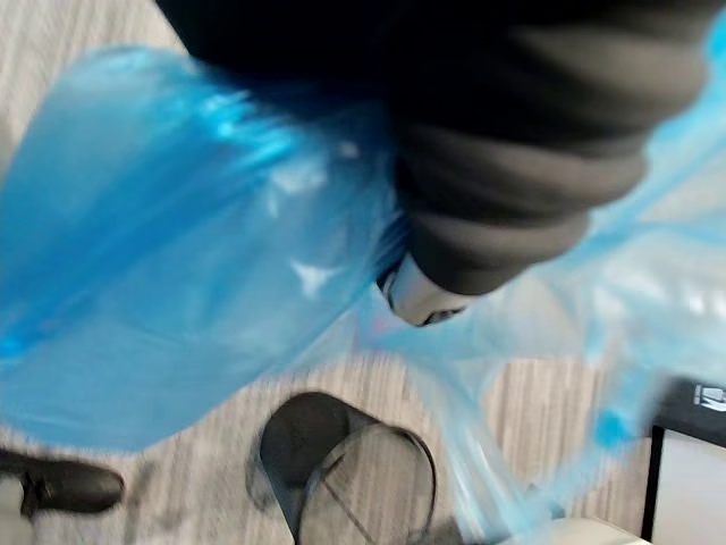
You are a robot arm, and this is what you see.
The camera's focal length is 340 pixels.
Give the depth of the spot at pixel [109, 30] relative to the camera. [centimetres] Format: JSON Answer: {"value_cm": 49}
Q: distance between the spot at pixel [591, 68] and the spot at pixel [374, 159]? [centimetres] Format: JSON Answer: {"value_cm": 4}
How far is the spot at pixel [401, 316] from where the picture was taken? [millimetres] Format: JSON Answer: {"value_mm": 104}
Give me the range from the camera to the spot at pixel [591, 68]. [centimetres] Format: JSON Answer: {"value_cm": 4}
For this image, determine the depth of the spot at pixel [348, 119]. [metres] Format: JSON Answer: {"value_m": 0.07}
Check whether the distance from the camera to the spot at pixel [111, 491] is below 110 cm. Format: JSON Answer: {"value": true}
